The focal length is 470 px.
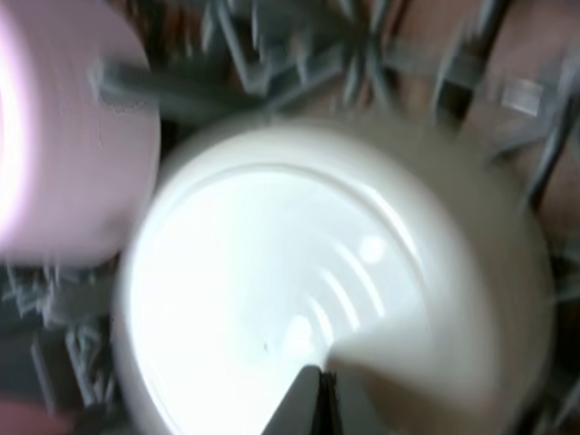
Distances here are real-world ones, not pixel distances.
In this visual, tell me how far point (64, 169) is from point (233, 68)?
0.277 feet

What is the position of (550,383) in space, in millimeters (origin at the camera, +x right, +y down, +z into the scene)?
(88, 56, 150)

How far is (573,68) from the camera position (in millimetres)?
143

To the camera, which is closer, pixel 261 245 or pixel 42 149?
pixel 261 245

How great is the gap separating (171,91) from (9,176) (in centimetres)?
5.9

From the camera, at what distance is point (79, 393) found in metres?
0.301

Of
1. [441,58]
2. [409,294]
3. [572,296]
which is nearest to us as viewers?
[409,294]

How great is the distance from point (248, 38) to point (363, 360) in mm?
152

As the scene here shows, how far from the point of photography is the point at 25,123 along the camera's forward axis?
151 millimetres

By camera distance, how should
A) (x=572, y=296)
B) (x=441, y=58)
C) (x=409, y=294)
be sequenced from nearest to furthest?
(x=409, y=294) < (x=572, y=296) < (x=441, y=58)

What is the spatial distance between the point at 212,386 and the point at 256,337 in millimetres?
17

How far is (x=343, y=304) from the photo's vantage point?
0.313 feet

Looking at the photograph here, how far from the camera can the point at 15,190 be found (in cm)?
15.7

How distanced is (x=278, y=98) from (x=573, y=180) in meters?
0.113

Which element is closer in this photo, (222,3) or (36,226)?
(36,226)

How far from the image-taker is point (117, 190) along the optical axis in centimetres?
17.6

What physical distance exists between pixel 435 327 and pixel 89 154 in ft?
0.424

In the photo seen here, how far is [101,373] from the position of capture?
0.858 ft

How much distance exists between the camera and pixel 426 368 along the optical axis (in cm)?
9.0

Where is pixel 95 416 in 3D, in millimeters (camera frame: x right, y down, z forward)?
(-108, 112, 269)

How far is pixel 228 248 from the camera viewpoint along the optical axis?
0.107m

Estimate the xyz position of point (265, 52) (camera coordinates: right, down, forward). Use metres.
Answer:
(-0.010, -0.068, 0.195)

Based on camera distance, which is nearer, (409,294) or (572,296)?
(409,294)
